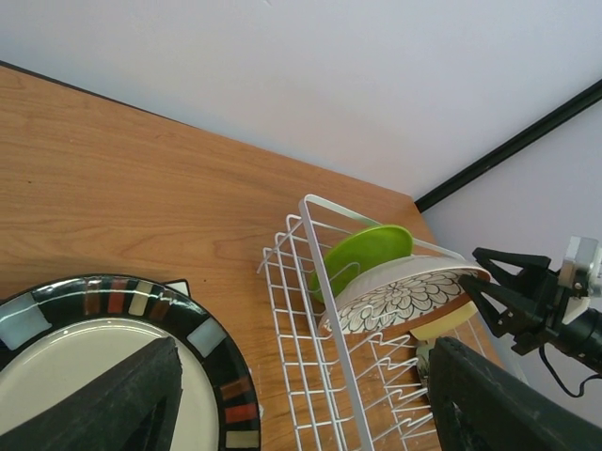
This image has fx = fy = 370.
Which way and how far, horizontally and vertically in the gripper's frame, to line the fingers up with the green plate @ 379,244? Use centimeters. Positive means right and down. [9.6, 14.1]
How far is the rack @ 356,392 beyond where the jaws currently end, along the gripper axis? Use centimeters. 14.0
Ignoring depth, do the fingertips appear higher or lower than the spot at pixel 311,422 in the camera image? higher
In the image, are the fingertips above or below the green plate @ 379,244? below
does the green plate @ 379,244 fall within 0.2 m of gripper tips nope
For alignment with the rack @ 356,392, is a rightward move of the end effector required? yep
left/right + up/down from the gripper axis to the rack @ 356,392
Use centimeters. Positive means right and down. [4.4, 17.2]
